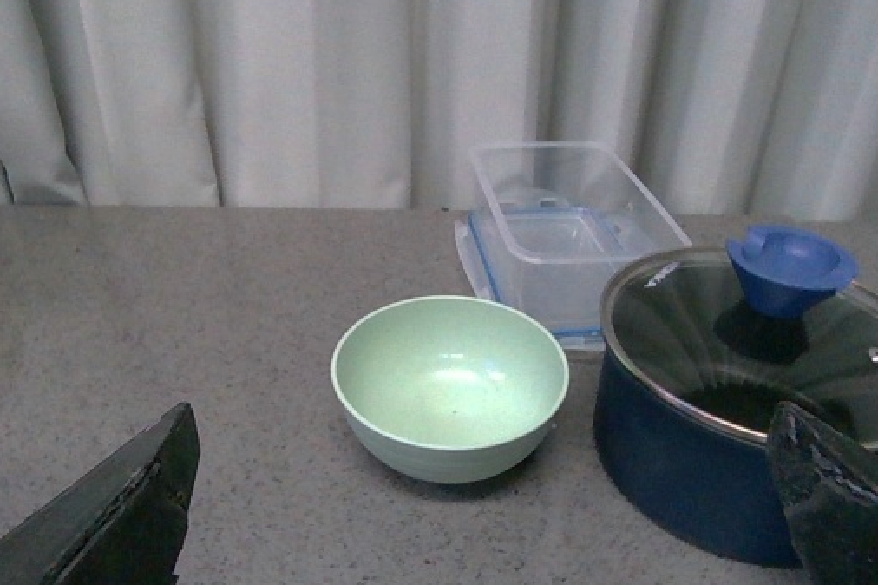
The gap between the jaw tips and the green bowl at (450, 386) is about 360 millimeters.
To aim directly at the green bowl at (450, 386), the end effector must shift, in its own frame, down.
